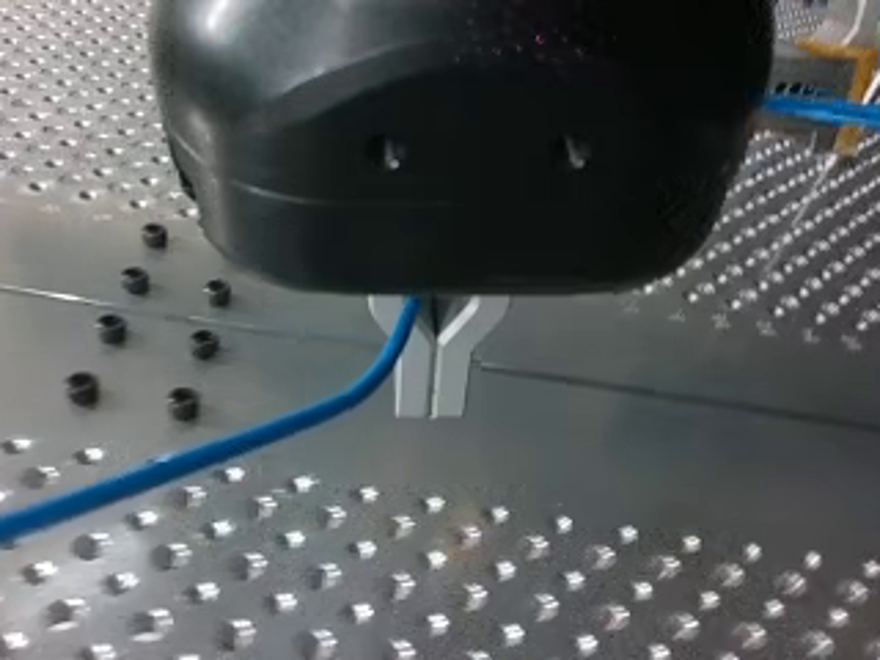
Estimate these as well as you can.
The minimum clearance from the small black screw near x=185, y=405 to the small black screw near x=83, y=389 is 2 centimetres.
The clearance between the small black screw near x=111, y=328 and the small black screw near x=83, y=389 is 2 centimetres.
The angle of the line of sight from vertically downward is 54 degrees.
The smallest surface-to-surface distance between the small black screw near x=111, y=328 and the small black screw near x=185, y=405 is 3 centimetres.
